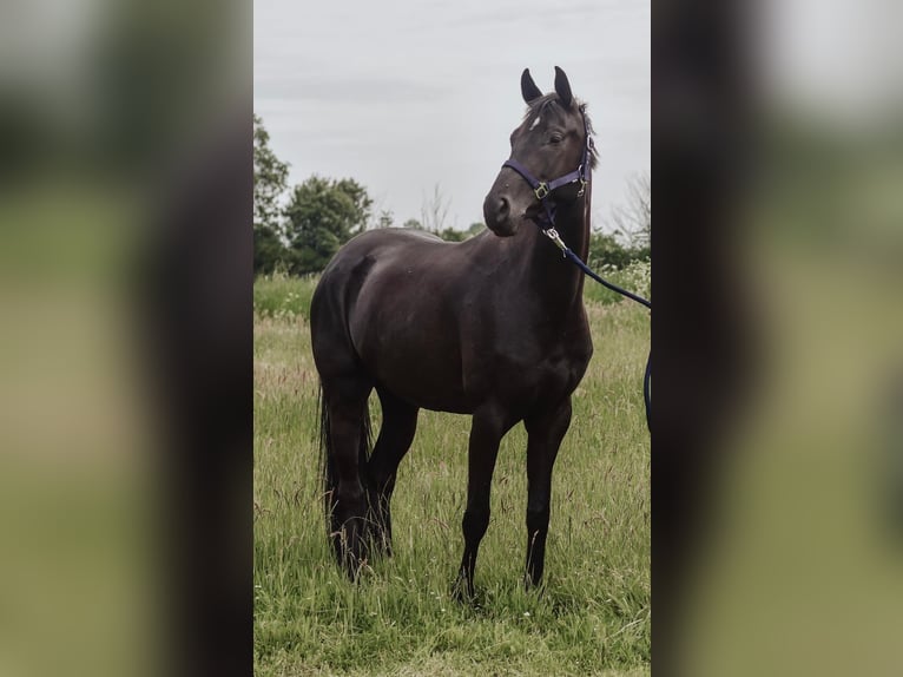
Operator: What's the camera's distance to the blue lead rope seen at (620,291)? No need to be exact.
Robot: 426 cm or so.
